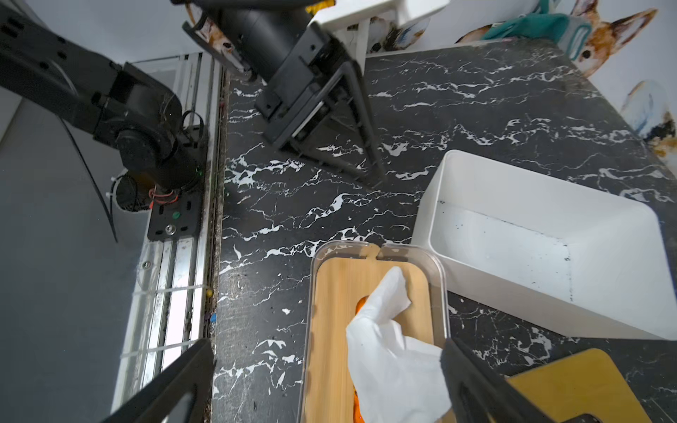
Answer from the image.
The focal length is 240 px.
Need depth of point (186, 238) from the camera.
a: 1078mm b: 733mm c: 339mm d: 499mm
c
Find the distance between point (520, 75) and the camera.
a: 980mm b: 474mm
b
Would you say point (282, 151) or point (374, 215) is farther from the camera?
a: point (374, 215) b: point (282, 151)
a
Next: point (109, 114) or point (169, 210), which is closer to the camera?
a: point (169, 210) b: point (109, 114)
b
Report the point-to-point distance between point (374, 215) and point (169, 210).
a: 438mm b: 302mm
b
What depth does the camera see point (238, 379) at?
a: 268mm b: 29mm c: 127mm d: 60mm
a
